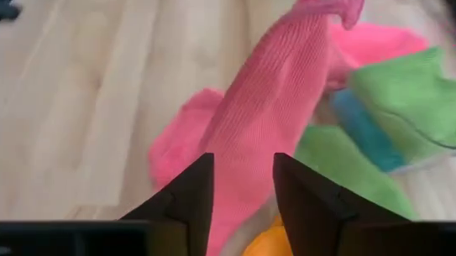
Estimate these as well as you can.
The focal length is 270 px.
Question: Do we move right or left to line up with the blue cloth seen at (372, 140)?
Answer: Going by the photo, right.

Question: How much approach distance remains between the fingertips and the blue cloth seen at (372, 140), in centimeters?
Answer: Roughly 15.8 cm.

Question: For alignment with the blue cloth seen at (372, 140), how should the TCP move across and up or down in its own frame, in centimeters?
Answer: Move the gripper 14.4 cm right and 6.6 cm down.

